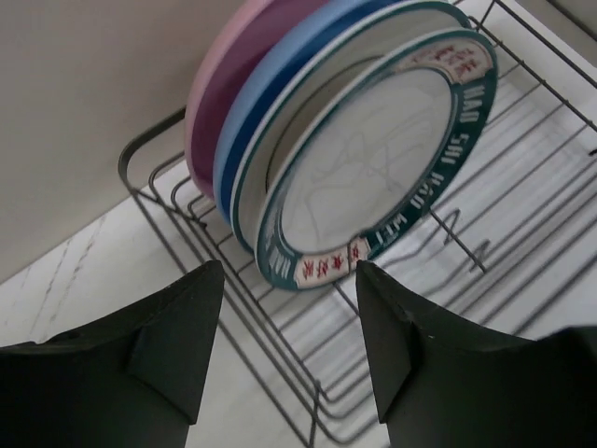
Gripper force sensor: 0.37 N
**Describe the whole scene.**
Several plates stand on edge, leaning together in a wire dish rack on a white surface. Two black gripper fingers reach in from the bottom of the view. A plain, pale wall is behind the rack.

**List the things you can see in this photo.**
Plates, a wire dish rack, black gripper fingers, a white surface

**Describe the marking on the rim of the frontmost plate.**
The rim has pale block lettering on dark teal and reddish sections.

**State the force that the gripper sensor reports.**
0.37 N

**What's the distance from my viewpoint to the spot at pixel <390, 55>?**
approximately 6.3 inches

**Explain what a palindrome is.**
A palindrome is a word or phrase that reads the same forwards and backwards, such as "level".

